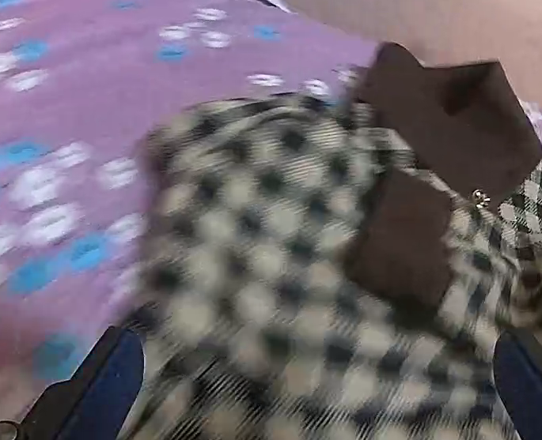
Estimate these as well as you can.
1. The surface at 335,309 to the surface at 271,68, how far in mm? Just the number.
236
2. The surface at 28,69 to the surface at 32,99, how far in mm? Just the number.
34
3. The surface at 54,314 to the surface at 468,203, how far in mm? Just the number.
252
